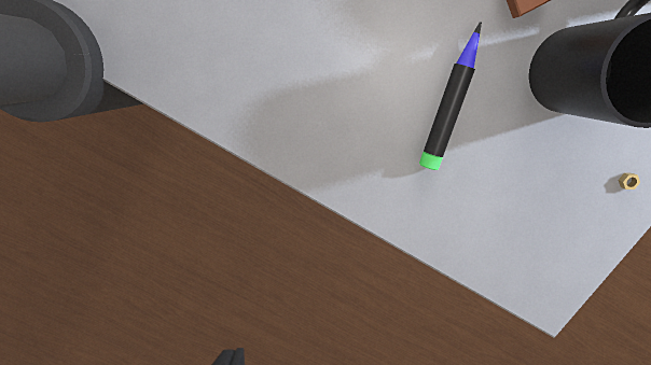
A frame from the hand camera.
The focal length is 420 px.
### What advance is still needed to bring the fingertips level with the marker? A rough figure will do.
About 249 mm

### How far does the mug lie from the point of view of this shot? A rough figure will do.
About 308 mm

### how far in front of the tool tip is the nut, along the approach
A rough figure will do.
About 265 mm

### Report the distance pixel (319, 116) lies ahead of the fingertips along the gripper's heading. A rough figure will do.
About 265 mm

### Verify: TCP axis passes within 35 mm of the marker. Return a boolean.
False

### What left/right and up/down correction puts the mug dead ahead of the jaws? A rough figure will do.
Right: 189 mm and up: 64 mm

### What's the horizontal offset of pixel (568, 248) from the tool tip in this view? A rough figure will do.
Right: 182 mm

